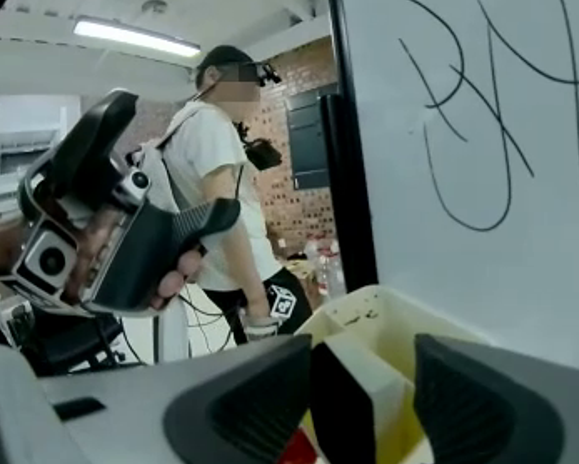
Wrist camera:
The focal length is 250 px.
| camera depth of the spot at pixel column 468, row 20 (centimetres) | 7.3 |
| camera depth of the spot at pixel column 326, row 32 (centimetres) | 212.1 |
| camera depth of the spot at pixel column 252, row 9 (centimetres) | 217.3 |
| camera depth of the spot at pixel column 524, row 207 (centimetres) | 7.6 |
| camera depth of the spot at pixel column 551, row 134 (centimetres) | 5.7 |
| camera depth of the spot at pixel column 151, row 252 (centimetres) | 19.0 |
